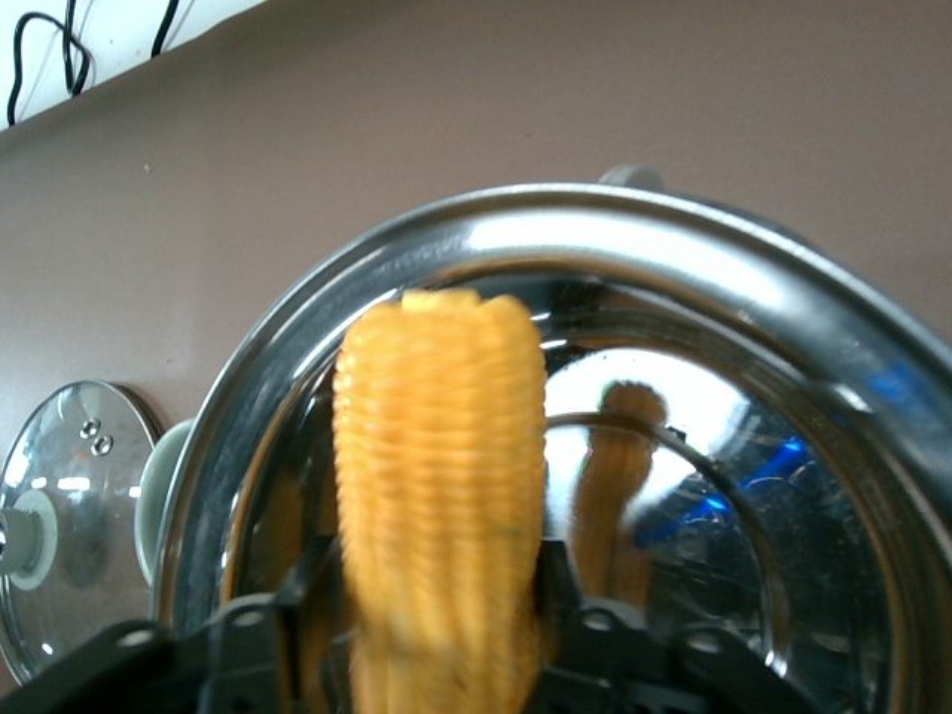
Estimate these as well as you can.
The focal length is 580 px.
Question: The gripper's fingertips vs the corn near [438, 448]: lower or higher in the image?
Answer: lower

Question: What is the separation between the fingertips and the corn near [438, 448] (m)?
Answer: about 0.052 metres

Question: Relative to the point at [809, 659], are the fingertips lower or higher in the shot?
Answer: higher

